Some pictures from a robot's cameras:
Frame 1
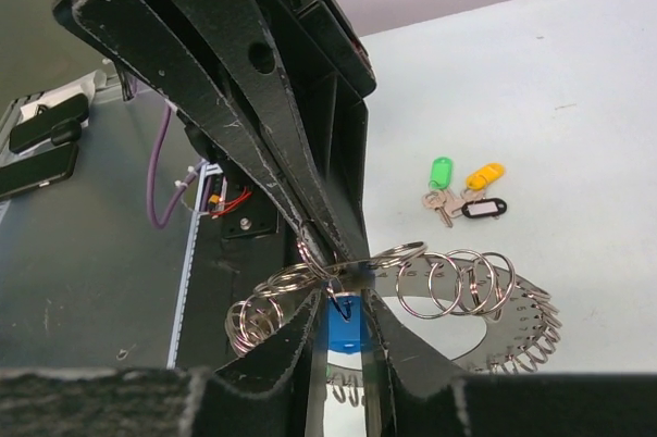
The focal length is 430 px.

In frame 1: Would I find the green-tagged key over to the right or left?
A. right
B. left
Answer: A
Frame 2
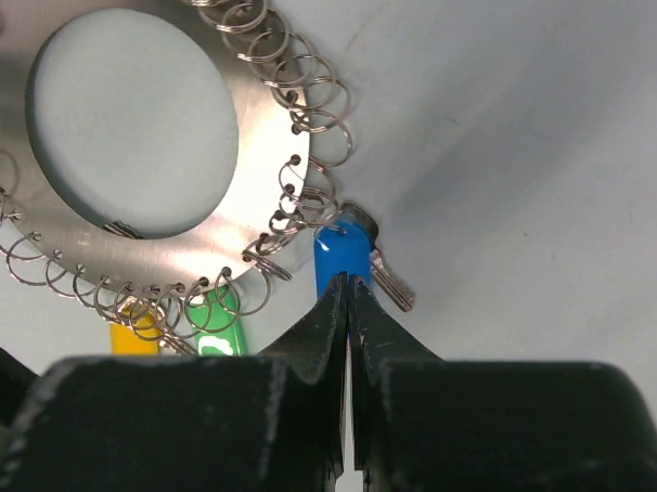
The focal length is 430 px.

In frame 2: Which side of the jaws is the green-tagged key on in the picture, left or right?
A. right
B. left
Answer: B
